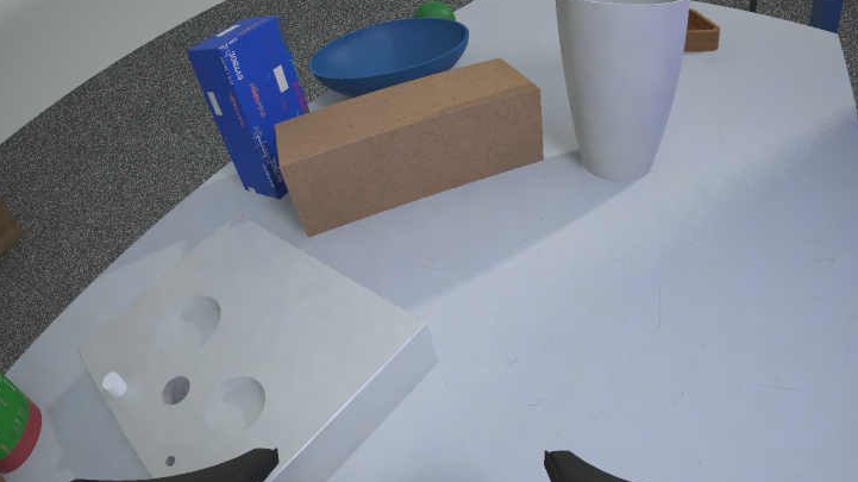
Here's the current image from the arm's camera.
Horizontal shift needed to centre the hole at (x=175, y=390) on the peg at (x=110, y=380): 45 mm
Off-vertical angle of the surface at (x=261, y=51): 0 deg
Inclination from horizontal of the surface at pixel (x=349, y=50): 55 deg
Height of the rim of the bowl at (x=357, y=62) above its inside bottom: 51 mm
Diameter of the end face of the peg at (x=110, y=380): 12 mm
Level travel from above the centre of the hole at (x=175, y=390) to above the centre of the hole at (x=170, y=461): 44 mm
